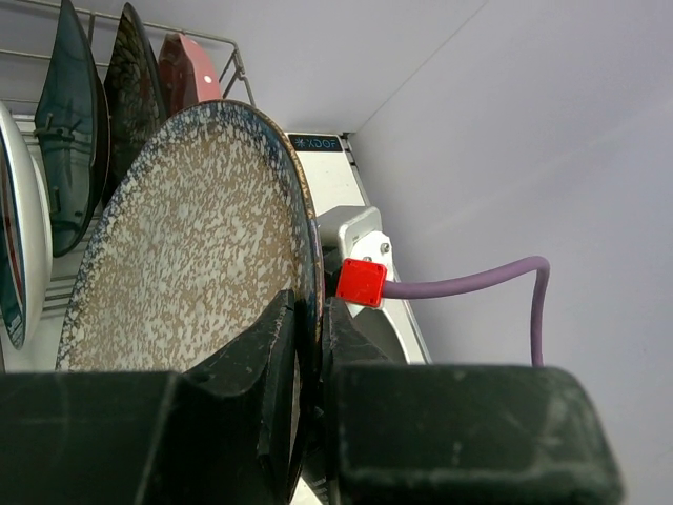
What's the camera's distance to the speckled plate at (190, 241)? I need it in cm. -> Roughly 20.9cm from the viewpoint.
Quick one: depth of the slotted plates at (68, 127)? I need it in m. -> Looks like 0.372m.
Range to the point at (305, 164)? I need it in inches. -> It's roughly 27.4in from the lens.
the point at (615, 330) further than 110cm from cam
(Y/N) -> N
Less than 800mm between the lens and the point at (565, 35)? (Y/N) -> Y
